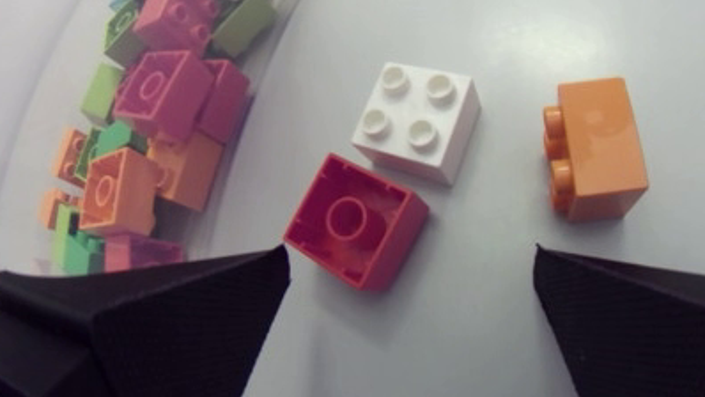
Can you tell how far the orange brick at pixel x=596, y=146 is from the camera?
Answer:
0.083 meters.
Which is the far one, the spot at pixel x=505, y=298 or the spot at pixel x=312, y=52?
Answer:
The spot at pixel x=312, y=52.
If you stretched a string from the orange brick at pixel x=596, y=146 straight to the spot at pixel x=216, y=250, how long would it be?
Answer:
0.147 meters.
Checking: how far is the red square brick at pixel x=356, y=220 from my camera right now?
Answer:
0.125 meters.
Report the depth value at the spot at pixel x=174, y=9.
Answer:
0.120 meters.
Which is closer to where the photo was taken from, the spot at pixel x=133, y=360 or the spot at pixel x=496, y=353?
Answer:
The spot at pixel x=133, y=360.
